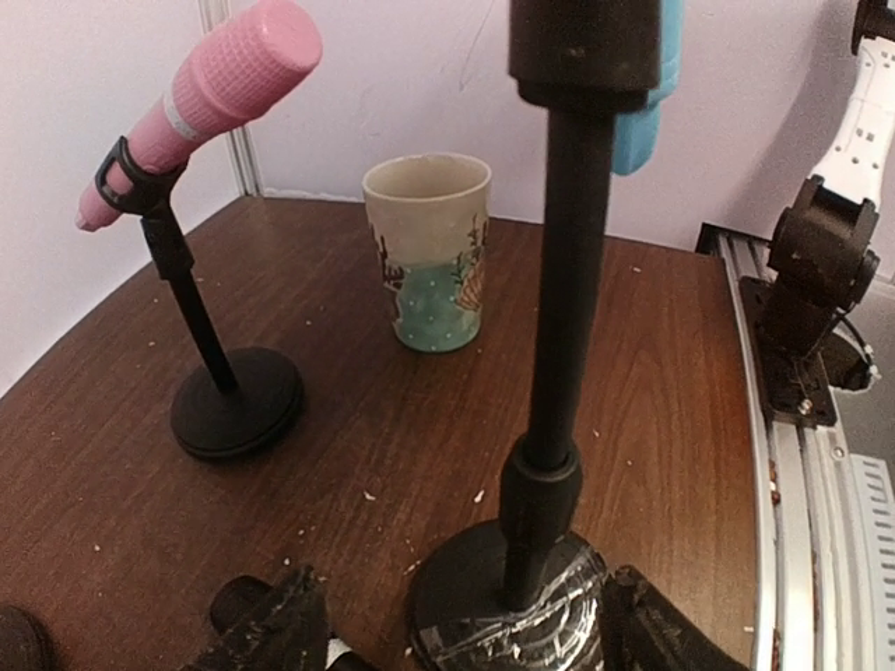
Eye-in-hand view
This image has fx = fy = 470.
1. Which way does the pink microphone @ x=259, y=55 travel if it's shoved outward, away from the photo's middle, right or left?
left
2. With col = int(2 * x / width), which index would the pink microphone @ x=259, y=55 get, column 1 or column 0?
column 0
